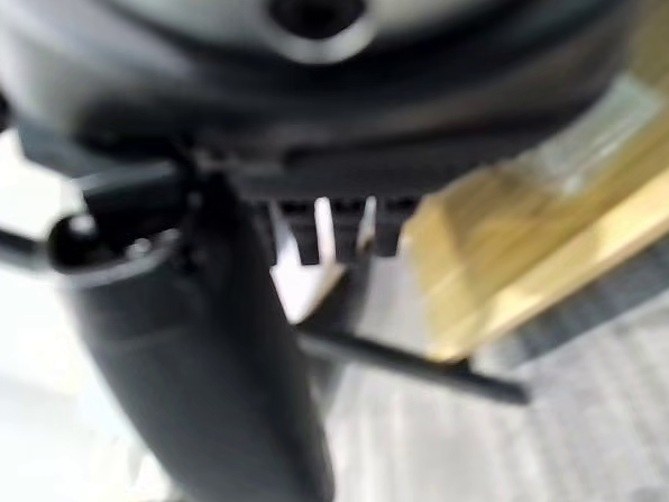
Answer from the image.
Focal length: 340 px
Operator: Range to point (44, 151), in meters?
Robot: 0.052 m
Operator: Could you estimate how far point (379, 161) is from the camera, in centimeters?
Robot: 5.7 cm
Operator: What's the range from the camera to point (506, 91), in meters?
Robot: 0.047 m
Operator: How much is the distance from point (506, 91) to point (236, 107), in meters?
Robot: 0.037 m
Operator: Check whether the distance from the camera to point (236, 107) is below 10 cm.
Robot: yep
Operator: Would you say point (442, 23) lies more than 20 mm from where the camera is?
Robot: yep
